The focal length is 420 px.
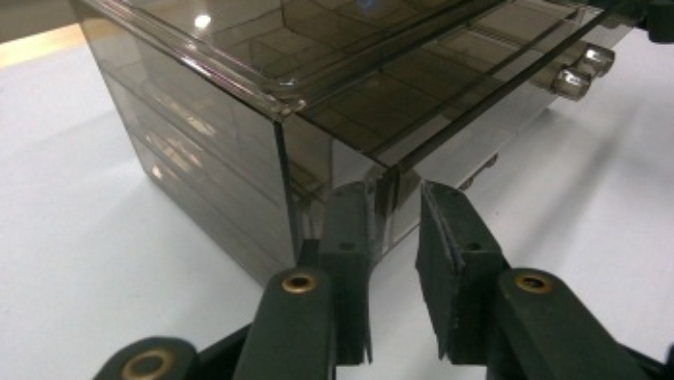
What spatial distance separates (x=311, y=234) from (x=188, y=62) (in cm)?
5.8

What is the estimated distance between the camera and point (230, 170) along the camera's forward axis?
5.08 inches

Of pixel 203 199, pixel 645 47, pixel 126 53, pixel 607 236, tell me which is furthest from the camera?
pixel 645 47

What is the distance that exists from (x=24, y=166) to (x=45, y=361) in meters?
0.129

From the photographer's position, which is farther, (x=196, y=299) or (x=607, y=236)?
(x=607, y=236)

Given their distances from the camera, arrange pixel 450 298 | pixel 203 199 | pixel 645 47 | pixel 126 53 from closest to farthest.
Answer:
pixel 450 298, pixel 126 53, pixel 203 199, pixel 645 47

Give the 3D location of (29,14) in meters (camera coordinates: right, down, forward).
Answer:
(-1.021, -0.585, 1.429)

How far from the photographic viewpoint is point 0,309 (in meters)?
0.180

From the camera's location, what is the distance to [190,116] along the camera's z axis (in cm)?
13.2

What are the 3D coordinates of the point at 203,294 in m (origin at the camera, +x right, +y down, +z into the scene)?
(-0.058, 0.046, 0.186)

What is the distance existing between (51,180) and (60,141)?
36mm

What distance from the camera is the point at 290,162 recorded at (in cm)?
9.6

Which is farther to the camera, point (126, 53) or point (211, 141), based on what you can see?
point (126, 53)

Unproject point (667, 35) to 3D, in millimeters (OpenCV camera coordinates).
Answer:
(165, -77, 201)

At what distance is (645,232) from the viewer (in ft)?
0.692

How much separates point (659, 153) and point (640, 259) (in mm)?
99

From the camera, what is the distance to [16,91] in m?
0.298

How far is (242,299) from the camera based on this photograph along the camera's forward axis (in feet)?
0.604

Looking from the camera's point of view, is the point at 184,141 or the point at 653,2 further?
the point at 653,2

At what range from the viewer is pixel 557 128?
10.85 inches

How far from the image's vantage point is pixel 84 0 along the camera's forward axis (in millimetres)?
162

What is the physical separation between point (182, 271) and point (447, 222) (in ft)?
0.485

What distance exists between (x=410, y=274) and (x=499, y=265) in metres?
0.124
